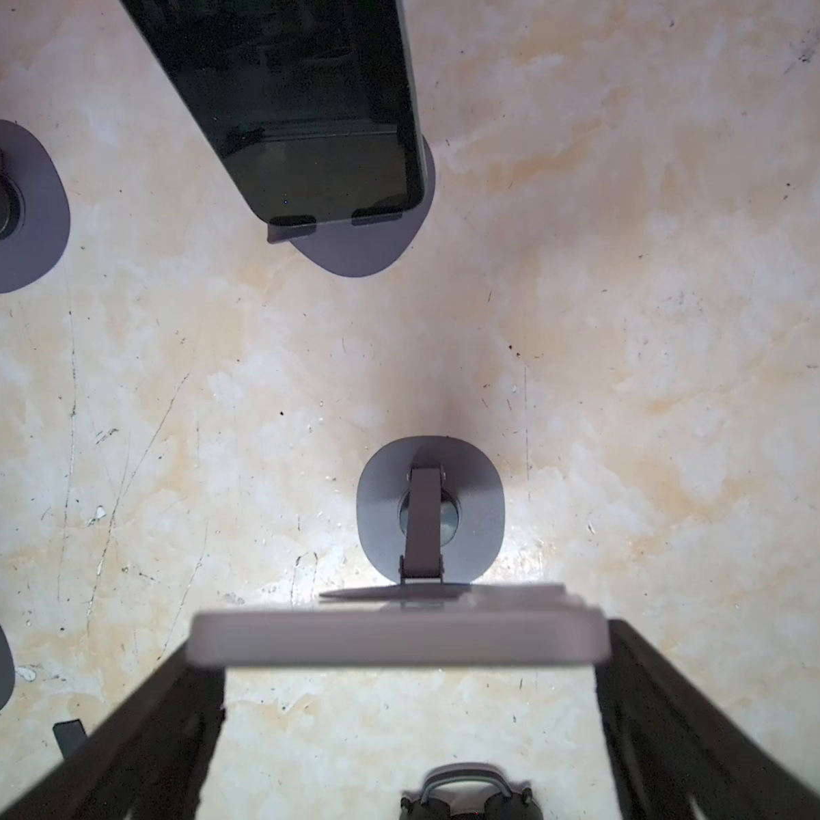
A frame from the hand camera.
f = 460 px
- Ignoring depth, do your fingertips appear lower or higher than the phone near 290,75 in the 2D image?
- lower
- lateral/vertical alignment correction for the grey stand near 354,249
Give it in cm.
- 2.7 centimetres left and 4.5 centimetres up
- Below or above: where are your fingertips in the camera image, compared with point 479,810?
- above
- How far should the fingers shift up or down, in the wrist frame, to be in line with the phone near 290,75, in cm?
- 10.7 centimetres up
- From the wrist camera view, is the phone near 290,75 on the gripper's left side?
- yes
